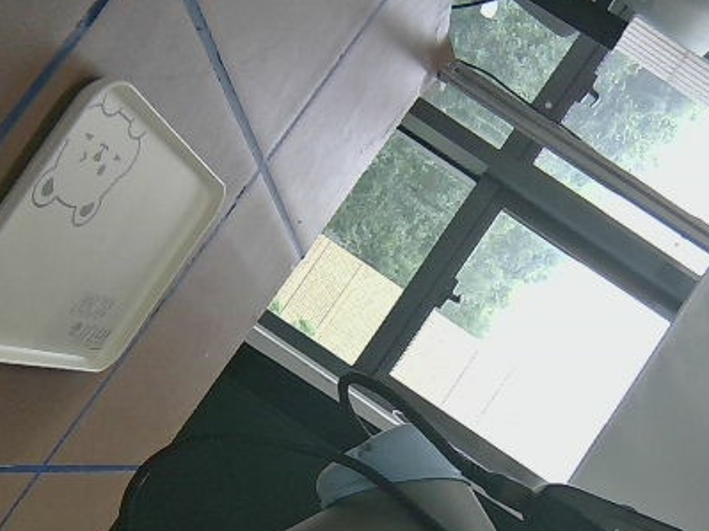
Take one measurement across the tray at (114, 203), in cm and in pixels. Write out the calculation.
Real span ≈ 22.4 cm
Opposite edges: (2, 362), (168, 127)
Apparent span = √((168 − 2)² + (362 − 127)²) = 288 px
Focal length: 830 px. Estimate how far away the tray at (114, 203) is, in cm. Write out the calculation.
Distance = focal length × real span ÷ apparent span = 830 × 22.4 ÷ 288 = 64.6 cm
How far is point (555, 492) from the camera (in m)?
0.386
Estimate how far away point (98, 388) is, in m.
0.865
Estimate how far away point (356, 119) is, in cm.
111.5
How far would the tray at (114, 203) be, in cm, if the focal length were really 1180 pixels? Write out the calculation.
Distance = focal length × real span ÷ apparent span = 1180 × 22.4 ÷ 288 = 91.8 cm
